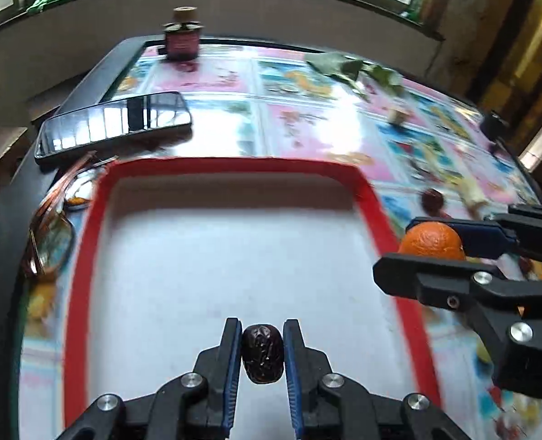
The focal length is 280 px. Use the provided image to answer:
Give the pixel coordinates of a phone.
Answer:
(115,123)

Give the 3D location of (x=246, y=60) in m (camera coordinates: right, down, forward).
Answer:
(-0.037, -0.257, 0.398)

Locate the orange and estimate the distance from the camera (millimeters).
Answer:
(432, 241), 105 millimeters

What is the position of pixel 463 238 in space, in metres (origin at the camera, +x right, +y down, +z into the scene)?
(0.090, 0.006, 0.109)

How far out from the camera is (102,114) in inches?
9.41

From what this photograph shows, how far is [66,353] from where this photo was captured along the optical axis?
10.5cm

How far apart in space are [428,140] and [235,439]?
0.419 meters

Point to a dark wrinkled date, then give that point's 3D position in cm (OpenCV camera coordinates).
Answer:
(262,360), at (-0.3, 5.4, 9.8)

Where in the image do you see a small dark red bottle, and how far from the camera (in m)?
(181,39), 0.348 m

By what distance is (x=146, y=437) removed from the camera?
4.6 centimetres

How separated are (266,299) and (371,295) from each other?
7.5 cm

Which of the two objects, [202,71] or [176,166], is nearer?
[176,166]

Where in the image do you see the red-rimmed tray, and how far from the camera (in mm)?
(370, 202), 205 mm

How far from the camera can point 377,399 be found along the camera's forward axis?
0.064 metres

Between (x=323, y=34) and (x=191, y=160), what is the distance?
1.163 m

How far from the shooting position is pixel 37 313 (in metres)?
0.131

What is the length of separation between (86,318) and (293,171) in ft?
0.582

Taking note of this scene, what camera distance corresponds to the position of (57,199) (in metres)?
0.178

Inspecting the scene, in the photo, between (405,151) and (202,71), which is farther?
(202,71)

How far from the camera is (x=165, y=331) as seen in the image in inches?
5.63

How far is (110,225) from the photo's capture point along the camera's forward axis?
6.98 inches

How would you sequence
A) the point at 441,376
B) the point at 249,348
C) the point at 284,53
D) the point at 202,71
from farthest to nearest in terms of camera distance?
the point at 284,53
the point at 202,71
the point at 441,376
the point at 249,348
